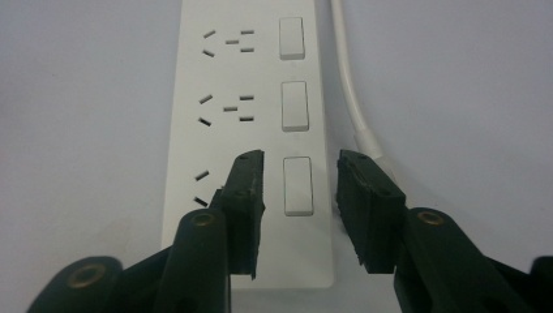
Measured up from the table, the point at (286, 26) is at 2.6 centimeters.
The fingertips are 5.7 centimeters off the table.
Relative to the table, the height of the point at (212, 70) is 2.4 centimeters.
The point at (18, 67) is 0.0 centimeters above the table.
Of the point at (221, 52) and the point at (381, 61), the point at (381, 61) is lower.
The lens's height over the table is 16.7 centimeters.
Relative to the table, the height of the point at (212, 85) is 2.4 centimeters.
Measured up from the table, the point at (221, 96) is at 2.4 centimeters.
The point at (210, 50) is 2.4 centimeters above the table.
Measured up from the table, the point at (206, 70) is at 2.4 centimeters.
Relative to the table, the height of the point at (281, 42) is 2.6 centimeters.
